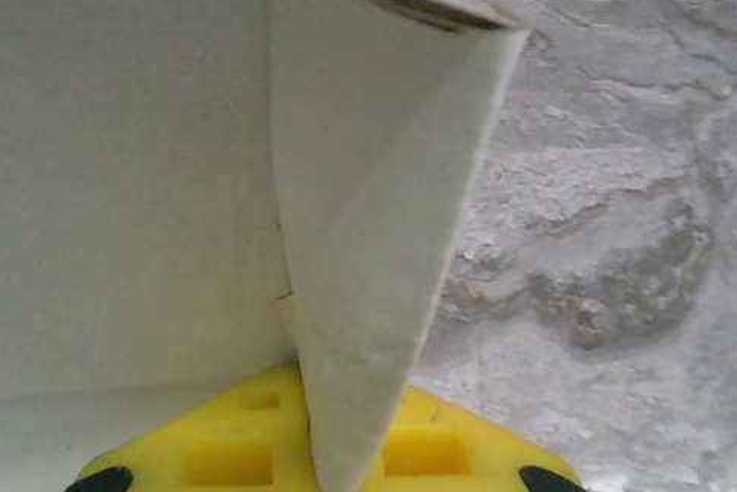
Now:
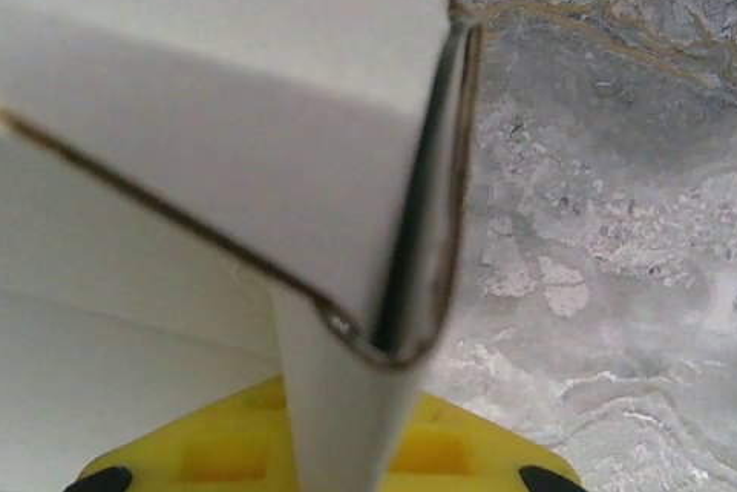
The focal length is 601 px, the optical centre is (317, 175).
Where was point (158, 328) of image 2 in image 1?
out of view
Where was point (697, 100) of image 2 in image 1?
[444, 320]
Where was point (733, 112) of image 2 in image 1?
[466, 326]
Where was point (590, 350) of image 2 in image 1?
hidden
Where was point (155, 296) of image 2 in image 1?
hidden
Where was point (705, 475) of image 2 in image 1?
out of view
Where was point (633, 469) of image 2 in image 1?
out of view
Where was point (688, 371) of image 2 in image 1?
hidden
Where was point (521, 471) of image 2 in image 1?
on the gripper
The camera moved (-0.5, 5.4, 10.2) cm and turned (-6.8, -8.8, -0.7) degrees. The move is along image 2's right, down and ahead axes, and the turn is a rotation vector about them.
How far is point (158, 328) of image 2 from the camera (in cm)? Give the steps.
In image 1: out of view, so can't triangulate
Depth ≈ 12.9 cm
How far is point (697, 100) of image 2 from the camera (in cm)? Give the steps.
In image 1: (444, 320)
Lens distortion: small
Without the rotation = (444, 320) rotated by (6.8, 8.8, 0.7) degrees = (539, 253)
Parallax in x = 539 − 697 = -158 px
Pixels from centre = 539 − 317 = 222 px
Depth = (focal length × move right − pixels from centre × move ahead) ÷ parallax = (601 × (-0.5) − 222 × 10.2) ÷ (-158) = (-300.5 − 2264.4) ÷ (-158) = -2564.9 ÷ (-158) = 16.2 cm
